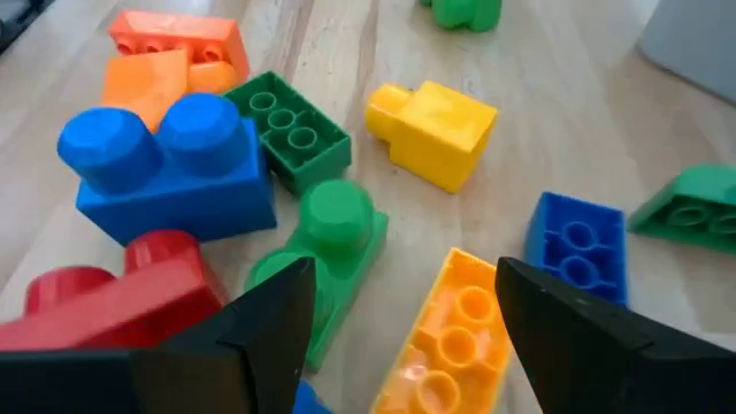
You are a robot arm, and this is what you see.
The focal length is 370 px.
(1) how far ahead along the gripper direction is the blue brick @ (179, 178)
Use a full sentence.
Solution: Along the gripper's pointing direction, the blue brick @ (179, 178) lies ahead of the fingertips by 2.8 cm.
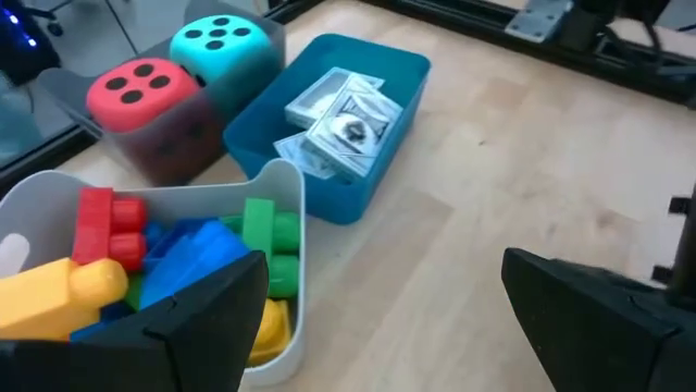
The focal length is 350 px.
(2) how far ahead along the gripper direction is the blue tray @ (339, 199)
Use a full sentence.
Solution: Along the gripper's pointing direction, the blue tray @ (339, 199) lies ahead of the fingertips by 15.5 cm.
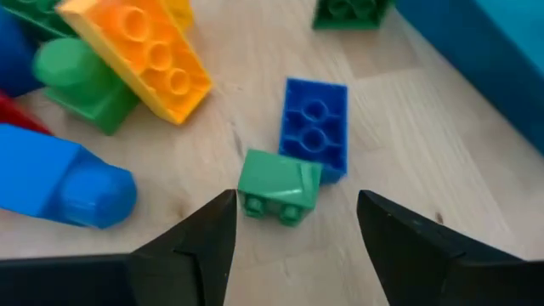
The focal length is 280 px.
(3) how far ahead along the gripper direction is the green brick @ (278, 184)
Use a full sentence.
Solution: Along the gripper's pointing direction, the green brick @ (278, 184) lies ahead of the fingertips by 0.8 cm.
